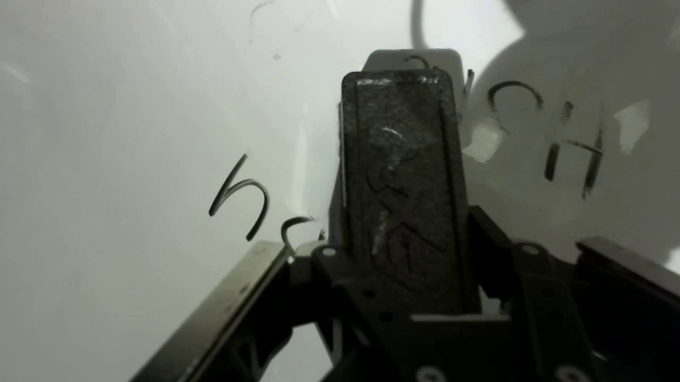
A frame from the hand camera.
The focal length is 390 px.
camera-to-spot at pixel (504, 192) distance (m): 0.19
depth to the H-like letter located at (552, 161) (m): 0.19
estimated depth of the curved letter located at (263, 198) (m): 0.20
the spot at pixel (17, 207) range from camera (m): 0.22
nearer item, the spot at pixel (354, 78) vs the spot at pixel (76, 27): spot at pixel (354, 78)
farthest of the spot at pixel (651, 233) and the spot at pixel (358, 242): spot at pixel (651, 233)
